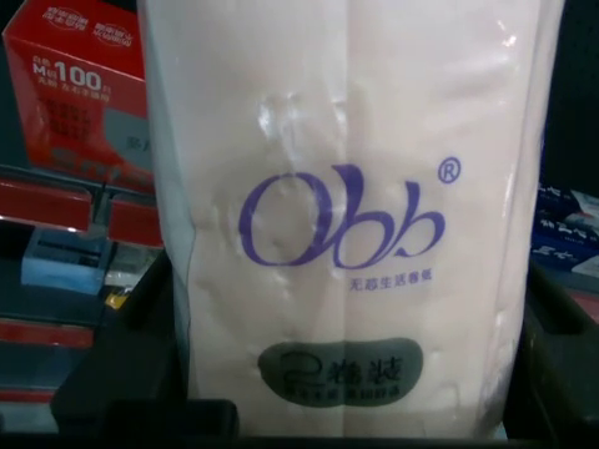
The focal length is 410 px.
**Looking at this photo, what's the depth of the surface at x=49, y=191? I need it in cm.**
32.6 cm

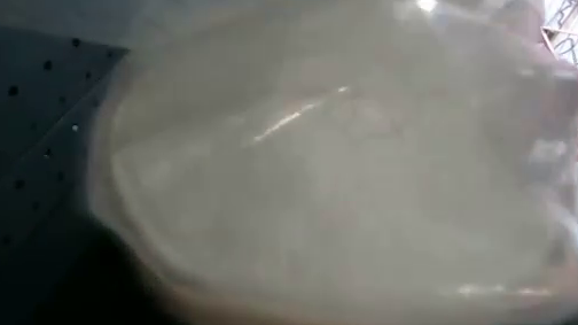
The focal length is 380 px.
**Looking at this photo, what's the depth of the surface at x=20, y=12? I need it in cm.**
20.1 cm

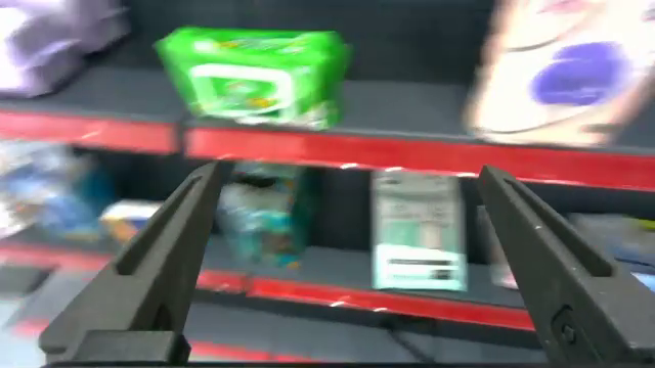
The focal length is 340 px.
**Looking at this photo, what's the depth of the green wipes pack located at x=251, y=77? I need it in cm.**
37.5 cm

